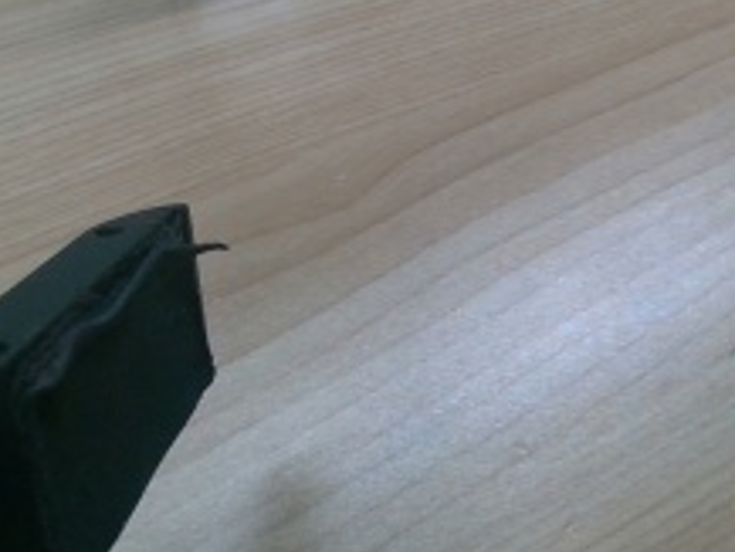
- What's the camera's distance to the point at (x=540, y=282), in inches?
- 6.1 inches.
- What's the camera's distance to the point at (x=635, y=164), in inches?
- 6.6 inches.
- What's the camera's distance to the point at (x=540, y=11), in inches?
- 7.7 inches.
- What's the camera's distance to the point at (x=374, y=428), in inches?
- 5.6 inches.
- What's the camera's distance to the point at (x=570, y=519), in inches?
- 5.2 inches.
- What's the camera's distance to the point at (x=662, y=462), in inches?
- 5.3 inches.
